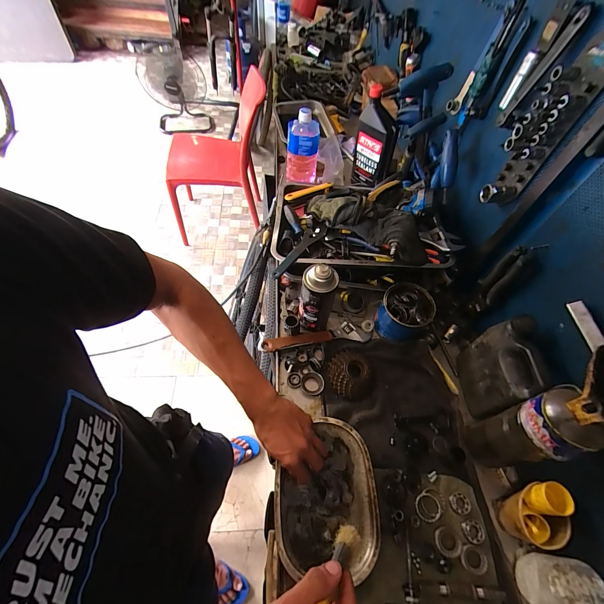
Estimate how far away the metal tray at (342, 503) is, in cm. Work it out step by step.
Opposite edges: (354, 429), (354, 585)
True size ~ 24.7 cm
Size in pixels = 585 - 429 = 156 px
Focal length ~ 310 px
Depth = focal length * true size / size in pixels = 310 * 24.7 / 156 = 49.1 cm
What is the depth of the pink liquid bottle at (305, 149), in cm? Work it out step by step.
Opposite edges: (306, 106), (300, 183)
True size ~ 20.2 cm
Size in pixels = sqrt((306 - 300)**2 + (183 - 106)**2) = 77 px
Depth = focal length * true size / size in pixels = 310 * 20.2 / 77 = 81.3 cm
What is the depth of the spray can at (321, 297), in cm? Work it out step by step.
Opposite edges: (322, 263), (313, 331)
True size ~ 13.1 cm
Size in pixels = sqrt((322 - 313)**2 + (331 - 263)**2) = 69 px
Depth = focal length * true size / size in pixels = 310 * 13.1 / 69 = 58.9 cm
